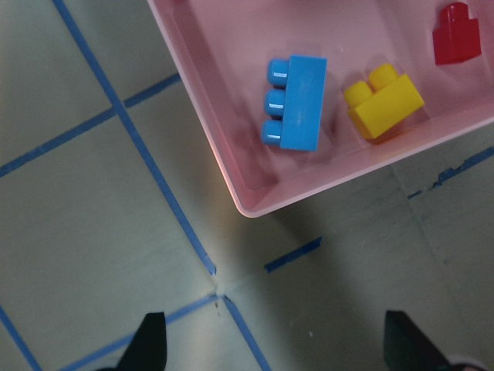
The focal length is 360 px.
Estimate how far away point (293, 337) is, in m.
0.436
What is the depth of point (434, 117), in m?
0.409
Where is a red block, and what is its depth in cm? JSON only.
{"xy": [457, 38], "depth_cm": 37.7}
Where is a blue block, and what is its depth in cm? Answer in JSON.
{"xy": [296, 104], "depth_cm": 37.3}
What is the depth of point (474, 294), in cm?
43.5
